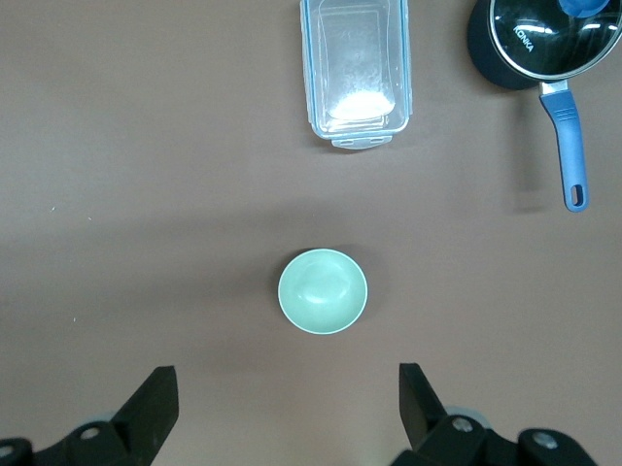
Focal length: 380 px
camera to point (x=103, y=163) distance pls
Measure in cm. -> 58.4 centimetres.
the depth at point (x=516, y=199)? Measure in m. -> 0.584 metres.
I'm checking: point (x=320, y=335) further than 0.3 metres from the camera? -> Yes.
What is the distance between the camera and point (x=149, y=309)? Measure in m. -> 0.626 metres.
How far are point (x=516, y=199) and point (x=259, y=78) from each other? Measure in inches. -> 17.2 inches.
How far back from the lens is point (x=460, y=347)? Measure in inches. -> 24.7 inches.
